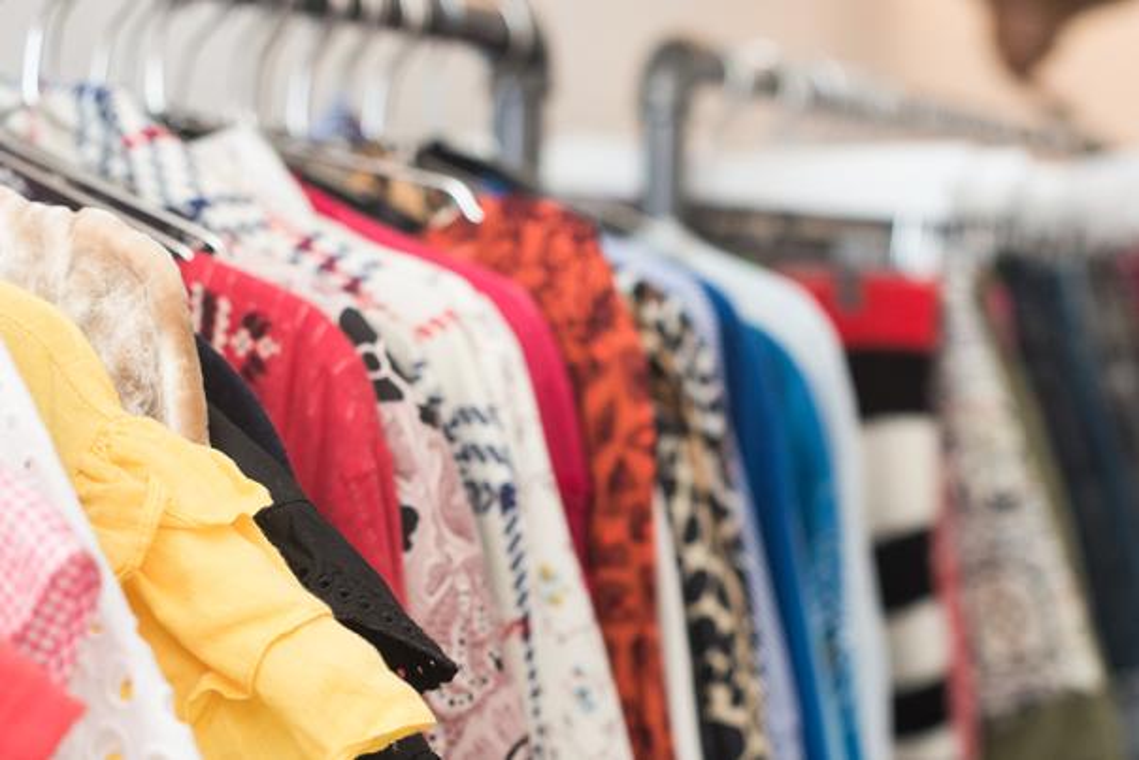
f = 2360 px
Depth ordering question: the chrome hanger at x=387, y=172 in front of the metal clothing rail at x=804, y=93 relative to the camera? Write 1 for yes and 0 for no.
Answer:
1
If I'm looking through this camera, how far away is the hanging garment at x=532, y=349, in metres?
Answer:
2.048 metres.
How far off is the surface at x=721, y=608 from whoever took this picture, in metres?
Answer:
2.144 metres.
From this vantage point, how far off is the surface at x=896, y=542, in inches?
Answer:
108.3 inches.
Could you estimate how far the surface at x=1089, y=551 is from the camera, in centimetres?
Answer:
324.3 centimetres.
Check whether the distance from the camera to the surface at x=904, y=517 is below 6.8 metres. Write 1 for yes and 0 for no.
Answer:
1
